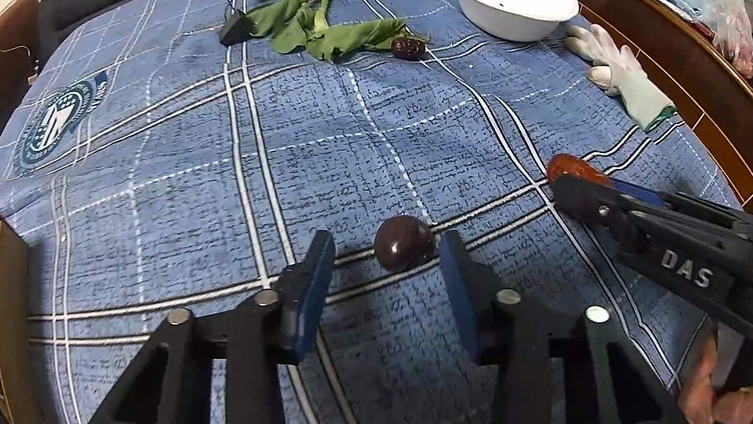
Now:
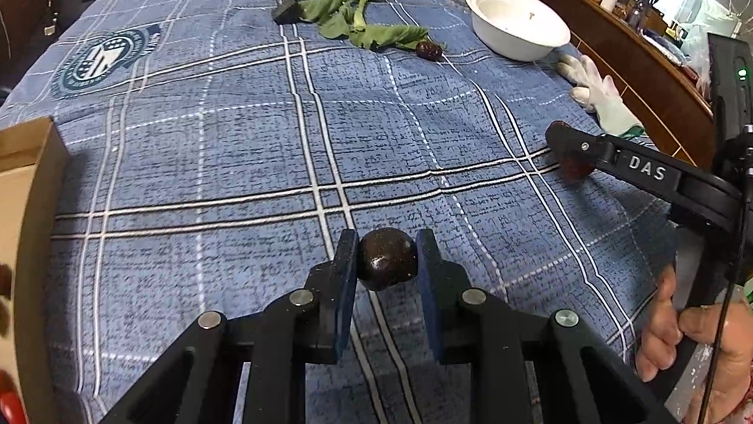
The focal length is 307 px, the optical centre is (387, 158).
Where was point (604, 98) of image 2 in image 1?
[626, 74]
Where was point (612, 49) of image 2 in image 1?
[617, 9]
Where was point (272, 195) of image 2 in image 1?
[215, 295]
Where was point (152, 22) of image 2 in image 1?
[101, 68]
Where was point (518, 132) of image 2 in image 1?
[533, 149]
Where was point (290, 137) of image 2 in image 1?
[230, 208]
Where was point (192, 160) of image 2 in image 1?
[131, 250]
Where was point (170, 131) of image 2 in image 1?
[107, 215]
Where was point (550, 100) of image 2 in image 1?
[567, 88]
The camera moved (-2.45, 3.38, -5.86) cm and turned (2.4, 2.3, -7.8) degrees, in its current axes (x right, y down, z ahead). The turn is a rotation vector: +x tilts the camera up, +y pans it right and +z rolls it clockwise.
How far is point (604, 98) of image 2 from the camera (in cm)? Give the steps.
Match in image 1: (626, 74)
Lens distortion: too large to triangulate
Depth ≈ 29.9 cm
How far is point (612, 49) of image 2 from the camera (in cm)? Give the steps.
Match in image 1: (617, 9)
Lens distortion: too large to triangulate
Depth ≈ 56.0 cm
